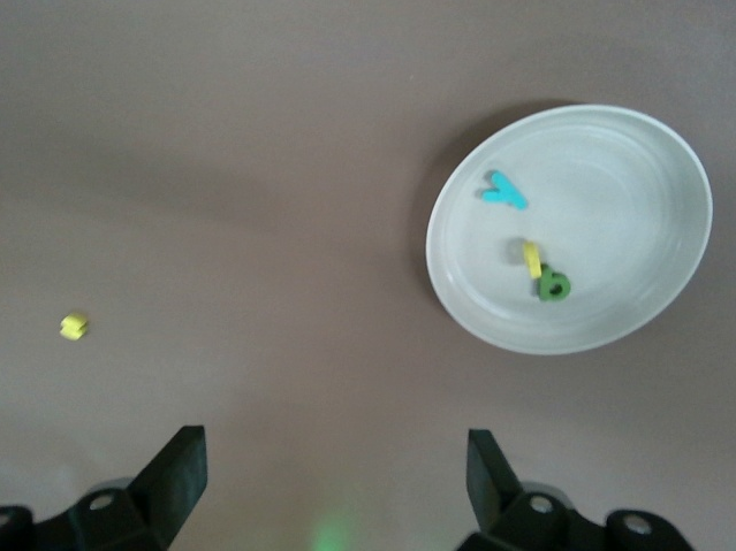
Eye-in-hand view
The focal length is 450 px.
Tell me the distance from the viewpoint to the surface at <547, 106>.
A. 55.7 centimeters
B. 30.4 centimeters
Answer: B
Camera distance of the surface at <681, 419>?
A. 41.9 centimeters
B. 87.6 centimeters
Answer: A
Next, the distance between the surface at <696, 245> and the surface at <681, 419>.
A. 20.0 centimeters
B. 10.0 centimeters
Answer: A
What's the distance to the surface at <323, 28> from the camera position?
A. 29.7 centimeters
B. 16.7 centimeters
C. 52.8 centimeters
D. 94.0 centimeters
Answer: A
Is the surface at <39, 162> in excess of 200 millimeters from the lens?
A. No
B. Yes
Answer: B
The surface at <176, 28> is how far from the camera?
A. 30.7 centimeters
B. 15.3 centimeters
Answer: A
